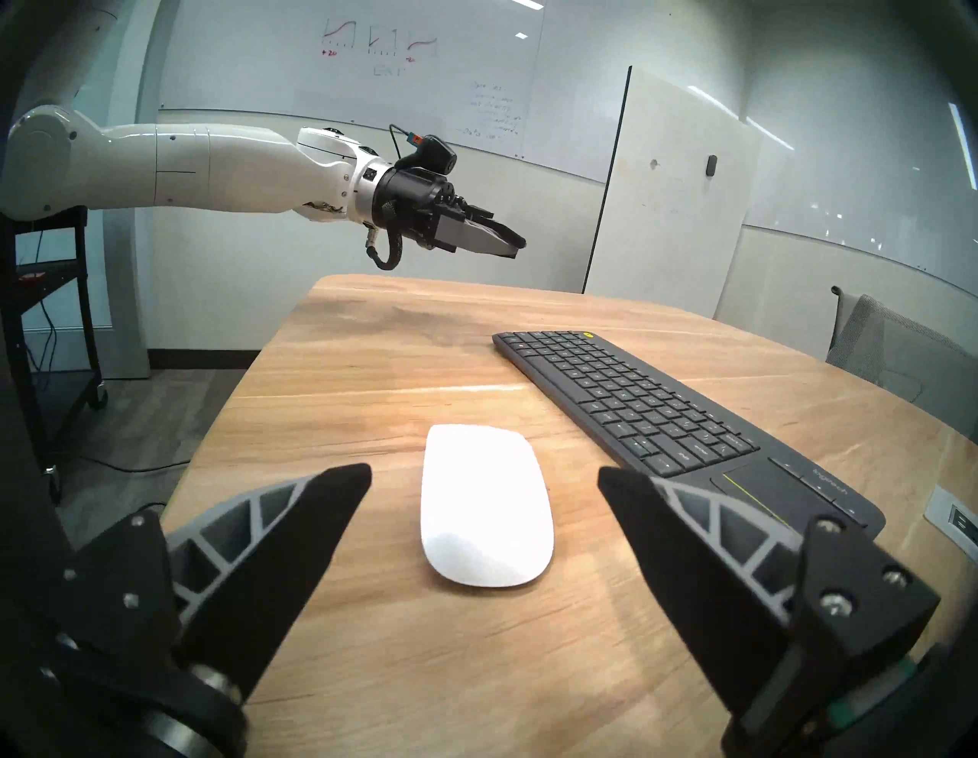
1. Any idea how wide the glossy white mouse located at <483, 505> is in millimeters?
about 61 millimetres
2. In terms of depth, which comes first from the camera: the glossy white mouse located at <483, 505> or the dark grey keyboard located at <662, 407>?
the glossy white mouse
